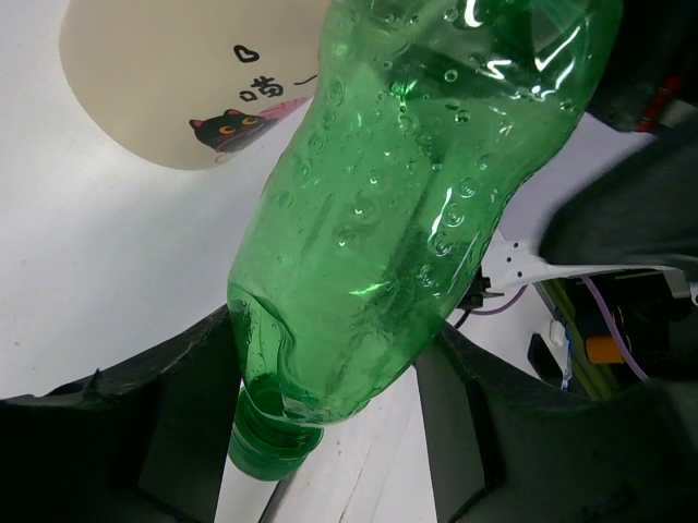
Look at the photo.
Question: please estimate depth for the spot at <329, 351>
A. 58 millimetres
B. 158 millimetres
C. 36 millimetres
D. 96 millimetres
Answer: D. 96 millimetres

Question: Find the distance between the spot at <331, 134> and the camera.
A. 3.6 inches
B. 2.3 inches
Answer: A. 3.6 inches

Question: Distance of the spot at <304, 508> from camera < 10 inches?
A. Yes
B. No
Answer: B. No

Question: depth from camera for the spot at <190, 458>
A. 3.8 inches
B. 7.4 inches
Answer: A. 3.8 inches

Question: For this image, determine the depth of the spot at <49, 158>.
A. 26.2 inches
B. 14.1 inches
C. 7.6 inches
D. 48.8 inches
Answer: B. 14.1 inches

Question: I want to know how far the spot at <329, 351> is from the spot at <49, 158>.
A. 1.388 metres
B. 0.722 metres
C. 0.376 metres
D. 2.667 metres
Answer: C. 0.376 metres

